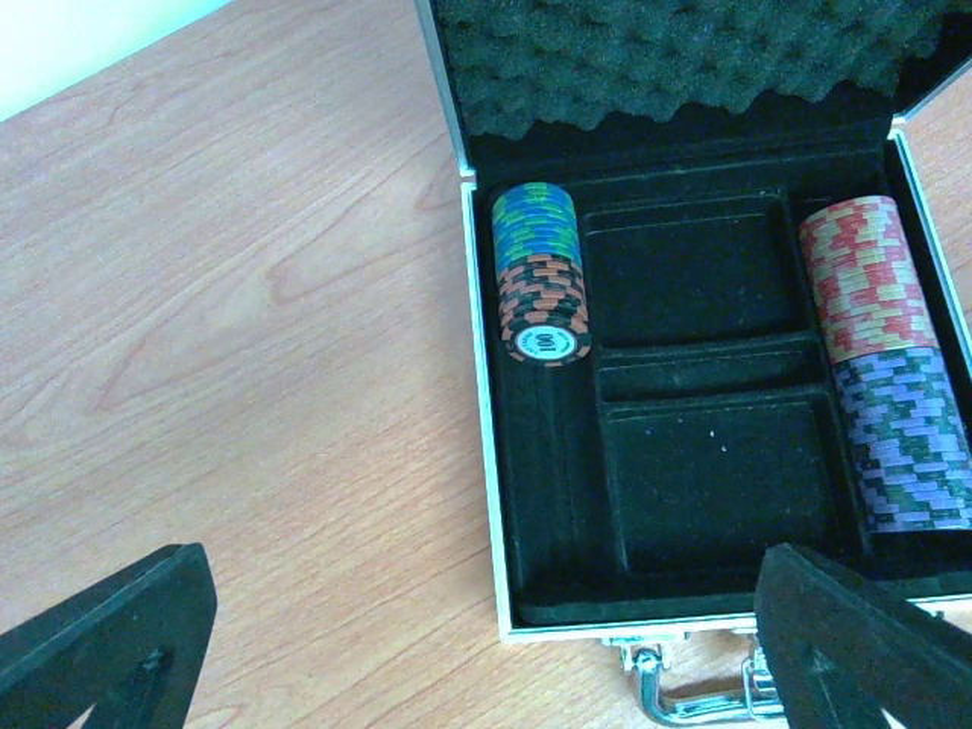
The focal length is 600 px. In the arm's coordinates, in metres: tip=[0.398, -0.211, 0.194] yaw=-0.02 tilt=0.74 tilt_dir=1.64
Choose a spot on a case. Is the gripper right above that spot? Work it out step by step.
Case: at (700, 391)
Where the gripper would land: (515, 564)
Error right in the image ≈ 0.086 m
Error up in the image ≈ 0.077 m
Image right, in the arm's axes = (cos(yaw), sin(yaw)) = (cos(-0.02), sin(-0.02)) = (1.000, -0.020)
Image up, in the arm's axes = (-sin(yaw), cos(yaw)) = (0.020, 1.000)
Move = error right × image right + error up × image up = 0.086 × (1.000, -0.020) + 0.077 × (0.020, 1.000) = (0.088, 0.075) m
Target = tip + move = (0.398, -0.211) + (0.088, 0.075) = (0.486, -0.136) m
Distance to move = √(0.088² + 0.075²) = 0.116 m
Lined up (within 0.02 m)? 0.116 ≥ 0.02, so no
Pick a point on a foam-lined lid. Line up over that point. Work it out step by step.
Foam-lined lid: at (555, 79)
Where the gripper would land: (515, 564)
Error right in the image ≈ 0.021 m
Error up in the image ≈ 0.185 m
Image right, in the arm's axes = (cos(yaw), sin(yaw)) = (cos(-0.02), sin(-0.02)) = (1.000, -0.020)
Image up, in the arm's axes = (-sin(yaw), cos(yaw)) = (0.020, 1.000)
Move = error right × image right + error up × image up = 0.021 × (1.000, -0.020) + 0.185 × (0.020, 1.000) = (0.025, 0.185) m
Target = tip + move = (0.398, -0.211) + (0.025, 0.185) = (0.423, -0.026) m
Distance to move = √(0.025² + 0.185²) = 0.187 m
Lined up before moving (within 0.02 m)? 0.187 ≥ 0.02, so no
